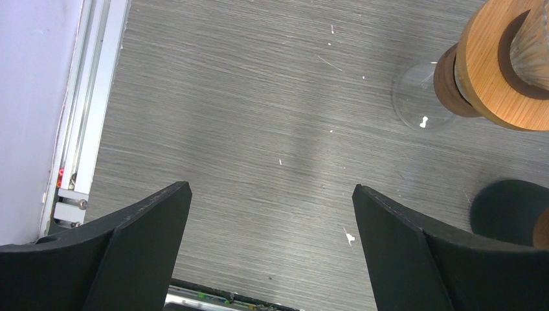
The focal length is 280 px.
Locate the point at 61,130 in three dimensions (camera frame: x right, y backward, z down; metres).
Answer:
(-0.282, -0.367, -0.036)

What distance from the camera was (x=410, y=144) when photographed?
12.80 inches

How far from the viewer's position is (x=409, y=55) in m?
0.323

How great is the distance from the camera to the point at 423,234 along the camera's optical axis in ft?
0.264

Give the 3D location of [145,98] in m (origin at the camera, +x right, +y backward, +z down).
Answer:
(-0.154, -0.335, -0.071)

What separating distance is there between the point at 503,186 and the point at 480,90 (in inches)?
7.58

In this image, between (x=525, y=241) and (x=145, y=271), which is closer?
(x=145, y=271)

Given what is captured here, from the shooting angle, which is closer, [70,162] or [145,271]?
[145,271]

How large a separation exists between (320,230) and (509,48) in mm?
239

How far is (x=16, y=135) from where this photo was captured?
0.328m

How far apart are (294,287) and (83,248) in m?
0.306

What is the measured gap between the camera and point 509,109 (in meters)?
0.181

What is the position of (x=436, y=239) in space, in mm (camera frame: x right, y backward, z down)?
(44, -74, 22)

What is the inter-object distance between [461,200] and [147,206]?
0.346 m

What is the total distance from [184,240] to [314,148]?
7.54 inches

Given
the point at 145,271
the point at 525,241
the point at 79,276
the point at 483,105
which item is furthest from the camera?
the point at 525,241

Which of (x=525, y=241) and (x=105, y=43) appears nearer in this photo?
(x=525, y=241)

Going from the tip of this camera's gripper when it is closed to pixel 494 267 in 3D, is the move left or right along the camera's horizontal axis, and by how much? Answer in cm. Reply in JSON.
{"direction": "right", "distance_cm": 4.5}

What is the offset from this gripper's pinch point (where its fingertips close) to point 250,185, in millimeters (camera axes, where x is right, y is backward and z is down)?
(-25, -183, 16)

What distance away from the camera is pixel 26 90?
0.330m

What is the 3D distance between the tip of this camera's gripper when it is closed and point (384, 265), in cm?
6.6

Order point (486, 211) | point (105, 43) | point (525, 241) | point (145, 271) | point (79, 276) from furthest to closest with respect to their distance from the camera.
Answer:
1. point (105, 43)
2. point (486, 211)
3. point (525, 241)
4. point (145, 271)
5. point (79, 276)

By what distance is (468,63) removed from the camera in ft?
0.595

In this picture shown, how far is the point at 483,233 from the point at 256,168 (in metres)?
0.264

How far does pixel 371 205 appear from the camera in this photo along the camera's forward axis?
121 mm

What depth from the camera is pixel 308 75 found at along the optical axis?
328mm

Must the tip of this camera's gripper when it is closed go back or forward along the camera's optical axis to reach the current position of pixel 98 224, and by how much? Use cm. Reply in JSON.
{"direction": "back", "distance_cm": 6.0}
